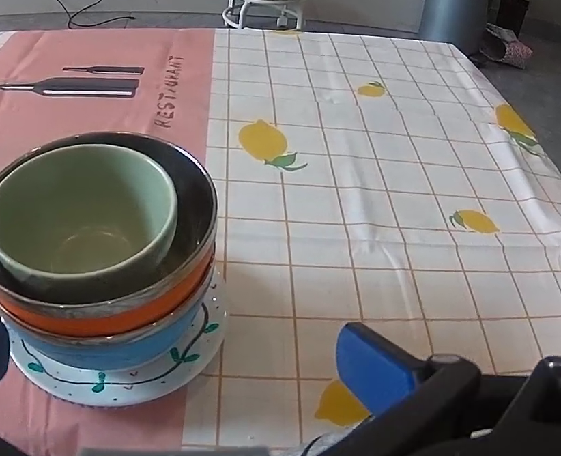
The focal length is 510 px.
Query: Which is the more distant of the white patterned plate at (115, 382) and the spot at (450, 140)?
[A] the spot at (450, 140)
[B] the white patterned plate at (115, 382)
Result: A
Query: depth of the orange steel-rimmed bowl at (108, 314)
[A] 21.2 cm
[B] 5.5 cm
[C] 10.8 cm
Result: A
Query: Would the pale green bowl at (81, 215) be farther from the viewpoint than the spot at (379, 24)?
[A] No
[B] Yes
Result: A
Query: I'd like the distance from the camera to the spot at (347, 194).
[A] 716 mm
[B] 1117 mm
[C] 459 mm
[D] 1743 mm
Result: C
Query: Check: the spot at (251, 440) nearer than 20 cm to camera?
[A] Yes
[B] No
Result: B
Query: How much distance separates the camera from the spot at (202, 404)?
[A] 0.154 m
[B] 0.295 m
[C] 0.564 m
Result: B
